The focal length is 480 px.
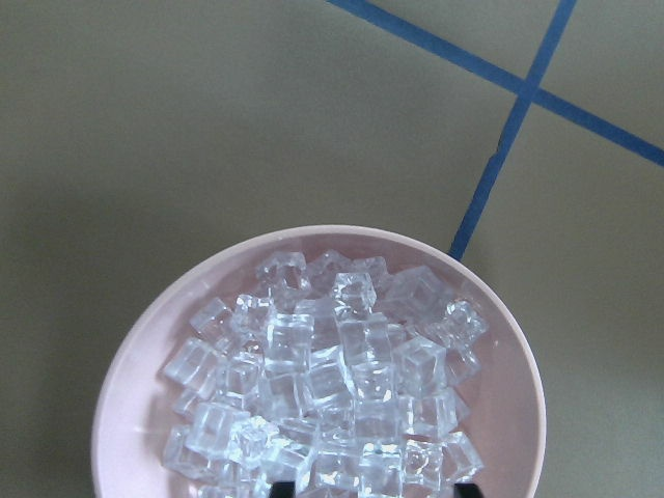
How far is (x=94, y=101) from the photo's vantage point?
275 millimetres

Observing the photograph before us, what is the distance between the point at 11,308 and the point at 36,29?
0.161m

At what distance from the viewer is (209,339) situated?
0.852 feet

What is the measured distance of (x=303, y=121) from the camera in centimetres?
29.0

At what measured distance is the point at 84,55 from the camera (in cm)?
27.2

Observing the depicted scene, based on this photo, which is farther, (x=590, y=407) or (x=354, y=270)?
(x=590, y=407)

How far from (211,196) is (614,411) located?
31.5cm

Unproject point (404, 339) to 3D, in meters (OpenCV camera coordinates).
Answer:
(0.038, 0.049, 0.255)

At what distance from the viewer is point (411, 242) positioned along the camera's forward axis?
205 mm

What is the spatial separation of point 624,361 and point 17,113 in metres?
0.419

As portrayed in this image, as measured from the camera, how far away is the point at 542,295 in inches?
12.69

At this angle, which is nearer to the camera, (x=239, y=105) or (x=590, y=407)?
(x=239, y=105)

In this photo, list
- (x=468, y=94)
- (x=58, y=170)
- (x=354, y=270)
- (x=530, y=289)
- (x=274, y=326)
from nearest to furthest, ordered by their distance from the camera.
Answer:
(x=274, y=326) < (x=354, y=270) < (x=58, y=170) < (x=468, y=94) < (x=530, y=289)

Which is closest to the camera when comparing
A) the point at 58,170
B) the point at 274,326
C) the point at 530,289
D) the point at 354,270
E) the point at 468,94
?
the point at 274,326

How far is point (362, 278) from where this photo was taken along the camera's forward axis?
9.57 inches

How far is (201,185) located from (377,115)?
0.115 metres

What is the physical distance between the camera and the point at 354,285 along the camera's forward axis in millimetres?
243

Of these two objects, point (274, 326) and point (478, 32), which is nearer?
point (274, 326)

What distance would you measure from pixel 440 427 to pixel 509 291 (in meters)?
0.114

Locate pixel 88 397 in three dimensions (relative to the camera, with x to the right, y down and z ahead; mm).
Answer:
(-151, 93, 296)

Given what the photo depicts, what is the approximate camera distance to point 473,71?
29.8 cm

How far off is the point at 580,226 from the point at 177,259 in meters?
0.261

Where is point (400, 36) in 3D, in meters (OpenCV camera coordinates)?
(0.041, -0.128, 0.291)
